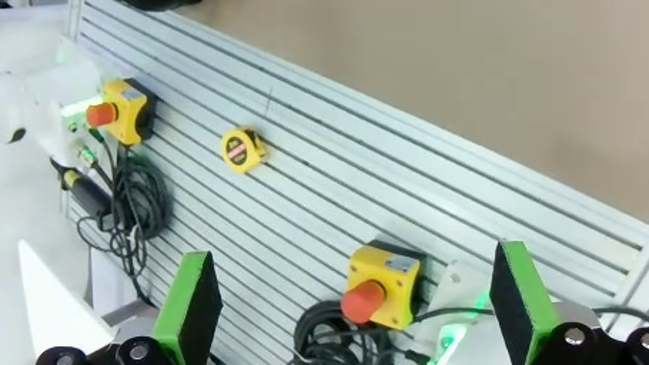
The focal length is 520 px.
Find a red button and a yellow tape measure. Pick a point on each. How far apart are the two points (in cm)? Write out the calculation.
Red button: at (364, 300), depth: about 51.8 cm
Yellow tape measure: at (243, 148), depth: about 67.7 cm
Gap across the image: about 21.4 cm
Depth gap = 67.7 - 51.8 = 15.9 cm
Total distance = sqrt(gap across the image^2 + depth gap^2) = sqrt(21.4^2 + 15.9^2) = 26.7 cm
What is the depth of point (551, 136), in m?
0.353
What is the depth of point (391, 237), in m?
0.602
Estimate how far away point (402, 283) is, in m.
0.535
